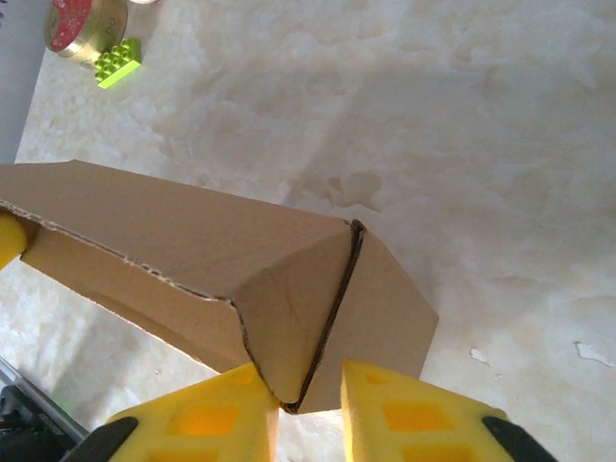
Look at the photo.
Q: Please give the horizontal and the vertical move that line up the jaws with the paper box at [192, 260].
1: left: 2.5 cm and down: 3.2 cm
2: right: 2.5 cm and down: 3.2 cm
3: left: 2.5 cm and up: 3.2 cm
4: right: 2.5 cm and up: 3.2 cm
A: 3
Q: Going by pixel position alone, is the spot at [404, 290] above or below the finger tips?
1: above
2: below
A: 1
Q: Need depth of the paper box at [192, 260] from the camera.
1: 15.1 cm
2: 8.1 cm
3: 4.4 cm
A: 2
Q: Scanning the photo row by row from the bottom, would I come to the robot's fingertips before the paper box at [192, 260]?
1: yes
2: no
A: 1
